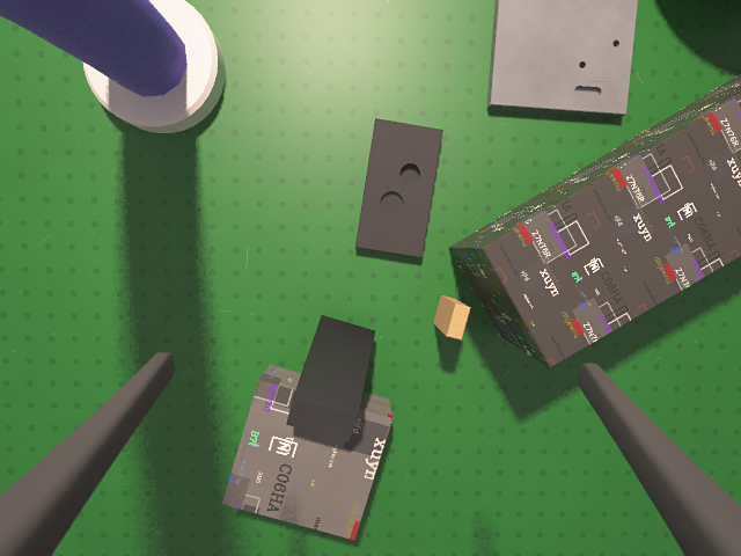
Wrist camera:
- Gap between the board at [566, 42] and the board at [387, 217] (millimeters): 38 mm
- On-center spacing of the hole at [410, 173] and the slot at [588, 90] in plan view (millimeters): 140 mm
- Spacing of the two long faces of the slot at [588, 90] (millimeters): 6 mm
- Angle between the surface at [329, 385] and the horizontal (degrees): 55°
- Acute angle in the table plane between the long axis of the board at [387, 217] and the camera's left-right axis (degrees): 81°
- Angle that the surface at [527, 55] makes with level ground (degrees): 0°
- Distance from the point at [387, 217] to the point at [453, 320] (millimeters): 88 mm
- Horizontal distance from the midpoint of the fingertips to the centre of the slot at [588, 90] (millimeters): 214 mm
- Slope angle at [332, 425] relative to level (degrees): 35°
